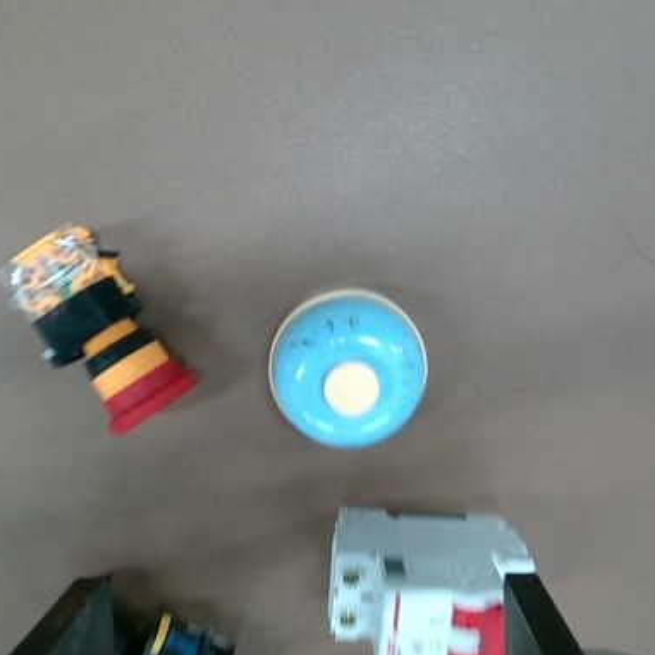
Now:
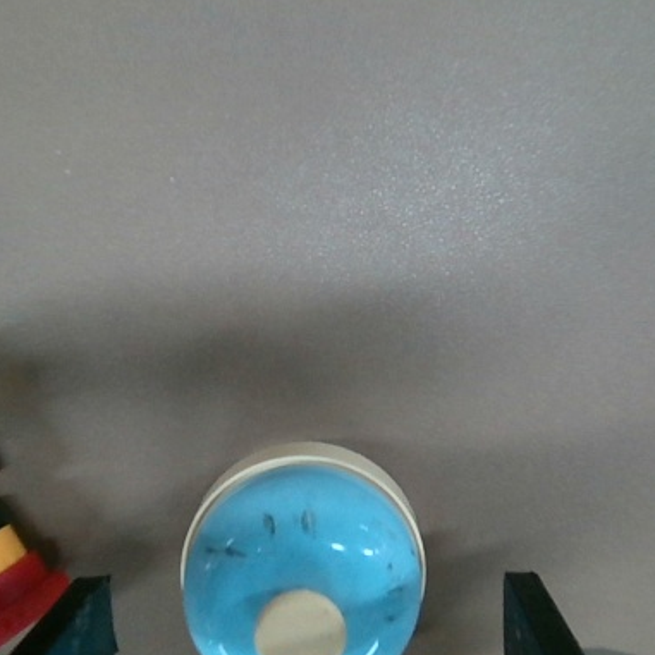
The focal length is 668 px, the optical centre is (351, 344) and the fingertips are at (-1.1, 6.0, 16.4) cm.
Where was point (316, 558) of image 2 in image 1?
[360, 344]
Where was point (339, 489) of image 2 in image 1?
[370, 307]
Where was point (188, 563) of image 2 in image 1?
[278, 354]
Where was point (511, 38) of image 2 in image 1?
[478, 8]
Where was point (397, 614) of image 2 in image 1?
[411, 380]
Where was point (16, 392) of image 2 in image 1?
[154, 257]
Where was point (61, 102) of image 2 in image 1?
[179, 60]
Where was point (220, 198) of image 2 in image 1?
[286, 123]
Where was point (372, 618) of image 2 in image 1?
[395, 380]
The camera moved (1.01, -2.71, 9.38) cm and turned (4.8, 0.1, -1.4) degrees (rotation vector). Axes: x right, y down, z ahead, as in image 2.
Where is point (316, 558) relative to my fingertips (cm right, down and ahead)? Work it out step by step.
Match in image 1: (360, 344)
Lens distortion: small
With the camera's turn undone = (360, 344) rotated by (-4.8, -0.1, 1.4) degrees = (358, 400)
Parallax in y = 400 - 558 = -158 px
Pixels from centre = 400 - 344 = 56 px
Depth = (focal length * move down - pixels from centre * move ahead) / parallax = (668 * (-2.71) - 56 * 9.38) / (-158) = (-1810.28 - 525.28) / (-158) = -2335.56 / (-158) = 14.8 cm
Right of the camera = (x - centre x) * depth / focal length = (316 - 351) * 14.8 / 668 = -0.8 cm
Down from the camera = (y - centre y) * depth / focal length = (558 - 344) * 14.8 / 668 = 4.7 cm
Offset = (right, down, depth) - fingertips = (-0.8, 4.7, 14.8) - (-1.1, 6.0, 16.4) = (0.3, -1.3, -1.6) cm
Would closing now pinch that exact spot? maybe
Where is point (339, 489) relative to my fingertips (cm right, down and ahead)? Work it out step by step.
Match in image 1: (370, 307)
Lens distortion: small
With the camera's turn undone = (370, 307) rotated by (-4.8, -0.1, 1.4) degrees = (369, 363)
Parallax in y = 363 - 489 = -126 px
Pixels from centre = 363 - 344 = 19 px
Depth = (focal length * move down - pixels from centre * move ahead) / parallax = (668 * (-2.71) - 19 * 9.38) / (-126) = (-1810.28 - 178.22) / (-126) = -1988.5 / (-126) = 15.8 cm
Right of the camera = (x - centre x) * depth / focal length = (339 - 351) * 15.8 / 668 = -0.3 cm
Down from the camera = (y - centre y) * depth / focal length = (489 - 344) * 15.8 / 668 = 3.4 cm
Offset = (right, down, depth) - fingertips = (-0.3, 3.4, 15.8) - (-1.1, 6.0, 16.4) = (0.8, -2.6, -0.6) cm
Would closing now pinch that exact spot? no
